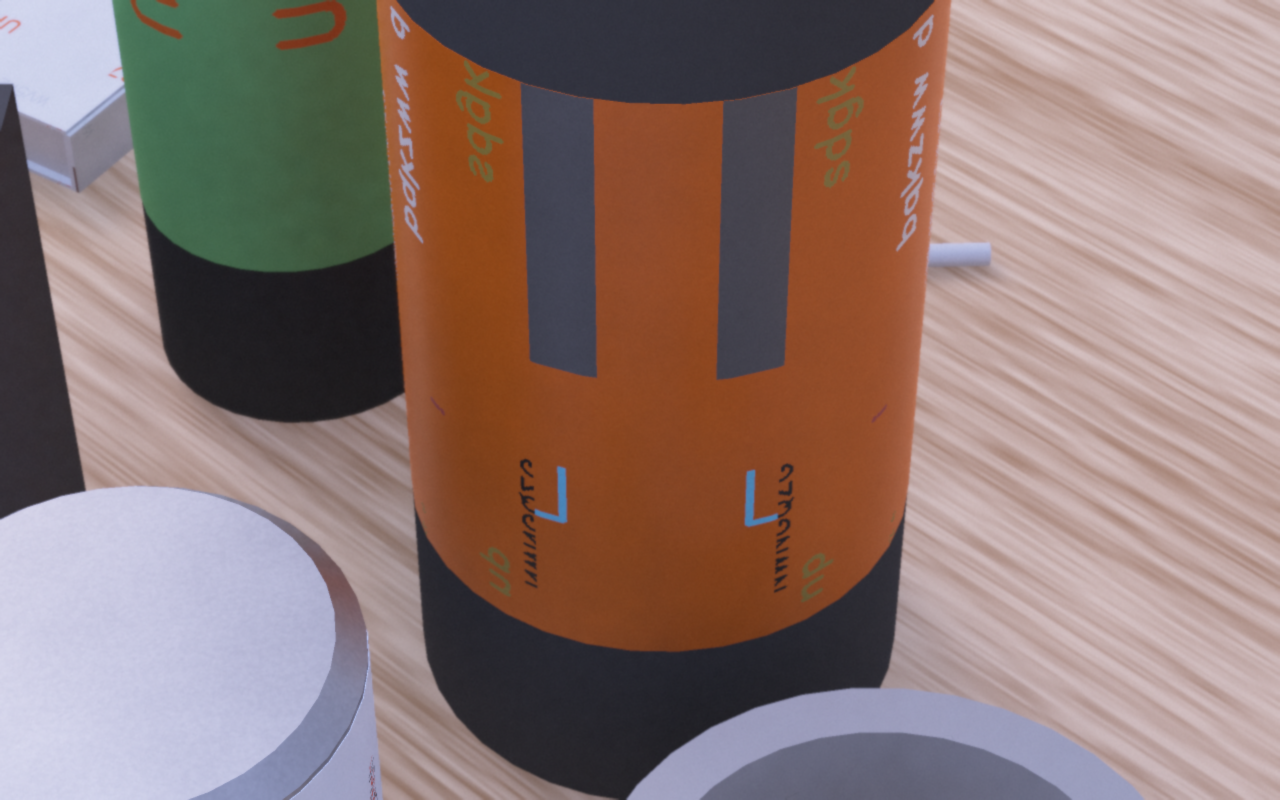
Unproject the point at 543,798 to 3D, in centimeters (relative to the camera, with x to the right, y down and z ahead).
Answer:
(-1.7, 7.0, 52.9)

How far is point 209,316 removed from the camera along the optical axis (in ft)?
1.915

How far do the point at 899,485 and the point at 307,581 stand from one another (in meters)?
0.144

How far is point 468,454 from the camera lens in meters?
0.487

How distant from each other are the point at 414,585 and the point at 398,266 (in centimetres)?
9.8

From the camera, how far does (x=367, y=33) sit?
54.1 centimetres

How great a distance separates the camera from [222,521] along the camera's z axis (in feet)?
1.338

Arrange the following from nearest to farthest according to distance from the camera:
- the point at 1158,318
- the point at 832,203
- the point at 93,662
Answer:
the point at 93,662, the point at 832,203, the point at 1158,318

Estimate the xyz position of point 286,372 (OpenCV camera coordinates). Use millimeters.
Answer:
(-69, -5, 588)

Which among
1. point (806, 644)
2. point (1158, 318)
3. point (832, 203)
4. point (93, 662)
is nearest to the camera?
point (93, 662)

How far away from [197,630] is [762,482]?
115 mm

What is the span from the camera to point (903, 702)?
0.482m

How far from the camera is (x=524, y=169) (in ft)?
1.429

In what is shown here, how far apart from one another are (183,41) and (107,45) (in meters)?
0.130

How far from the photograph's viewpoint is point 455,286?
463 mm

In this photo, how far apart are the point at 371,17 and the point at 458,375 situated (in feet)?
0.303

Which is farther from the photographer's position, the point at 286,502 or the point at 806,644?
the point at 286,502

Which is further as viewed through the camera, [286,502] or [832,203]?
[286,502]

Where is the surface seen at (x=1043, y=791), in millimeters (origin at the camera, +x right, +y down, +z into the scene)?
(64, 62, 472)

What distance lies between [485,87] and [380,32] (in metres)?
0.034

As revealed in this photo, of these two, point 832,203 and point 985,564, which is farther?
point 985,564

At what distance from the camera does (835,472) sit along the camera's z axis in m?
0.486

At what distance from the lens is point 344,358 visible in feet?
1.931
